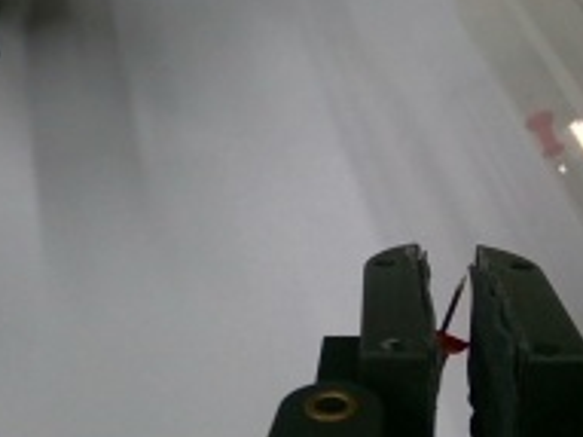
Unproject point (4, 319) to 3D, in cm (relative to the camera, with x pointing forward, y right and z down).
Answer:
(24.3, -9.8, 3.5)

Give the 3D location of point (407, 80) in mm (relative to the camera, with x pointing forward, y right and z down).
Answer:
(254, 45, -53)

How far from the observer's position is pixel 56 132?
0.923 ft

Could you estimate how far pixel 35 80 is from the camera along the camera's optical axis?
0.300 meters

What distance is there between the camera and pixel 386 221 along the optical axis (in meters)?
0.225

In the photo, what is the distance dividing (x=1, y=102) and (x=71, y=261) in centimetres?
9.0

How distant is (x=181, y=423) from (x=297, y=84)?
13.4cm

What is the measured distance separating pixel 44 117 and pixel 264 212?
0.359ft

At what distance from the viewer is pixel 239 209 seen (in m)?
0.242

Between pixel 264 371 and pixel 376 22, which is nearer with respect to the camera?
pixel 264 371

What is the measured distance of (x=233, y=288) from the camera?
0.744 ft

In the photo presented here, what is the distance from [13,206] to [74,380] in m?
0.079

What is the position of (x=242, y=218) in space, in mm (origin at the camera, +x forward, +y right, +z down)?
(240, -16, 0)

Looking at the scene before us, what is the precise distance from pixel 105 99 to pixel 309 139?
0.091 metres

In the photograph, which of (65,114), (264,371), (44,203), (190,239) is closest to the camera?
(264,371)

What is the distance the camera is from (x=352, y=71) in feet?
0.860

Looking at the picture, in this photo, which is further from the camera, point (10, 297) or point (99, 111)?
point (99, 111)

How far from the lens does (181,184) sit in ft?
0.833

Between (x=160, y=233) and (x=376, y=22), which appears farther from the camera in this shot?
(x=376, y=22)

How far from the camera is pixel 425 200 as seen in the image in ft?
0.741

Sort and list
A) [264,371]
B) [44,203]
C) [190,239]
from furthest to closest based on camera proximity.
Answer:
1. [44,203]
2. [190,239]
3. [264,371]

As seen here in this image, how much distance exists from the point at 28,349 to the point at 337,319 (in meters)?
0.105

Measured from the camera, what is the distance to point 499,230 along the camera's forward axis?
8.40 inches
